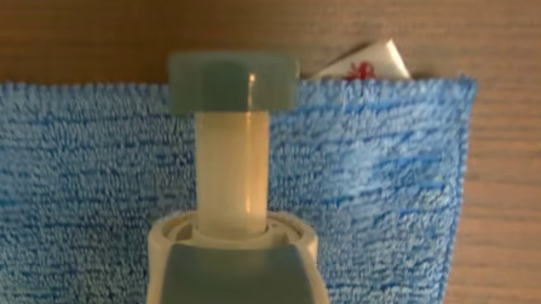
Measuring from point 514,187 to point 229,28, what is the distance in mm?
90

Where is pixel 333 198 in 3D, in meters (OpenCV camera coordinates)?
(0.017, 0.013, 0.109)

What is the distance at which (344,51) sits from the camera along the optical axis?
0.355 feet

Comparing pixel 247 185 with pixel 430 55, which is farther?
pixel 430 55

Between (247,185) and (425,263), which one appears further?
(425,263)

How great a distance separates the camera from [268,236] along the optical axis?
79mm

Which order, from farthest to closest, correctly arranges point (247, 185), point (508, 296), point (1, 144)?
1. point (508, 296)
2. point (1, 144)
3. point (247, 185)

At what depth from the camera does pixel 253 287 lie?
65 millimetres

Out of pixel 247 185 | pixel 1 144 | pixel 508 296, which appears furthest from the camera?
pixel 508 296

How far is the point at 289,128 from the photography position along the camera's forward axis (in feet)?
0.345

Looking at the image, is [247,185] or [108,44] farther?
[108,44]

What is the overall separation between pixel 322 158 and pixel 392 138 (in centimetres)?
1.9

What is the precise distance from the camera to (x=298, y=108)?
0.104 m

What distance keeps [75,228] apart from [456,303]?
0.371 feet

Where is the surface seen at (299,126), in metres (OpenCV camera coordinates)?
(0.007, -0.007, 0.105)

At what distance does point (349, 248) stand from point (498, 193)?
4.4 centimetres

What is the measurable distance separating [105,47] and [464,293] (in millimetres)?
123

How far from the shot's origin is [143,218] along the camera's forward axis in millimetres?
106

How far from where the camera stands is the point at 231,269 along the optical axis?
0.068 meters

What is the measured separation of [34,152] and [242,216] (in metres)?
0.066

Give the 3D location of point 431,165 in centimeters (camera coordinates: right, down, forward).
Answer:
(4.2, 0.4, 11.0)

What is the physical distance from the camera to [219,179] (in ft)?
0.246

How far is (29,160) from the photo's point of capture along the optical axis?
4.00 inches
